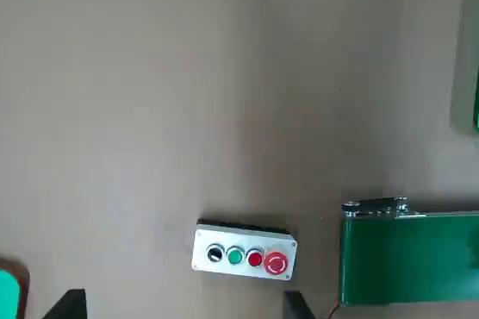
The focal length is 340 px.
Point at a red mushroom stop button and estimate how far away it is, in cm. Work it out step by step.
Position in the image: (276, 262)
Endpoints: (264, 262), (288, 262)
Size in the image = 288 − 264 = 24 px
True size ≈ 3.8 cm
Distance from the camera = focal length × true size ÷ size in the image = 340 × 3.8 ÷ 24 = 53.8 cm
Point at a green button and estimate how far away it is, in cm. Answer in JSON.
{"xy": [234, 255], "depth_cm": 54.7}
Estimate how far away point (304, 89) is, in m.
0.58
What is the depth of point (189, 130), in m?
0.59
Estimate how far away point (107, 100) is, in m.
0.58
